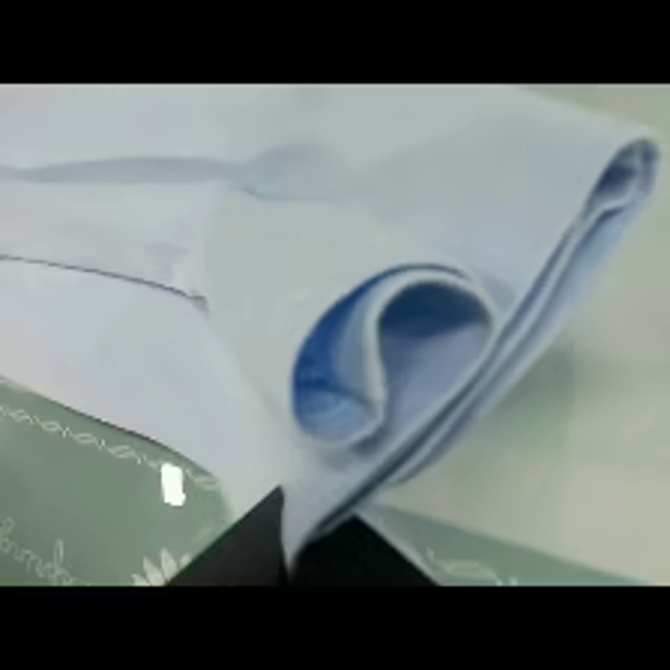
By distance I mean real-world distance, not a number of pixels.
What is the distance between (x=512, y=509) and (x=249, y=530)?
0.120 metres

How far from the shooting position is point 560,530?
232 millimetres

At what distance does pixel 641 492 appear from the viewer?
20.9cm

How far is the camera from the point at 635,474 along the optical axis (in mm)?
208

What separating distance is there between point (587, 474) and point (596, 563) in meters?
0.034

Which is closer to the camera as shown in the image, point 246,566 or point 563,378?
point 246,566

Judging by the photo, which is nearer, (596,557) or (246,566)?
(246,566)

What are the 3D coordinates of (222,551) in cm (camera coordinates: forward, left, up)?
(14.6, 1.4, -3.8)

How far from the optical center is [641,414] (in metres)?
0.200

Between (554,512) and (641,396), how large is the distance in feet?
0.174

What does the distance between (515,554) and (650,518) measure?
0.165ft

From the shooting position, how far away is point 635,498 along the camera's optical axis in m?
0.211

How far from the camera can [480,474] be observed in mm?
244

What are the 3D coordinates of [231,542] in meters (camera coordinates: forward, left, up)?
(0.151, 0.013, -0.038)

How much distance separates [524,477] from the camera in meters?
0.233

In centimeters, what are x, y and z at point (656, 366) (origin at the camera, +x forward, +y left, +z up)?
(19.3, -10.3, 0.2)

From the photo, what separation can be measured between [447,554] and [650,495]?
7.7 cm

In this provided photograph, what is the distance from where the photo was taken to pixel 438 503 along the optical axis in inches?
10.20

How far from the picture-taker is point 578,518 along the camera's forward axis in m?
0.226
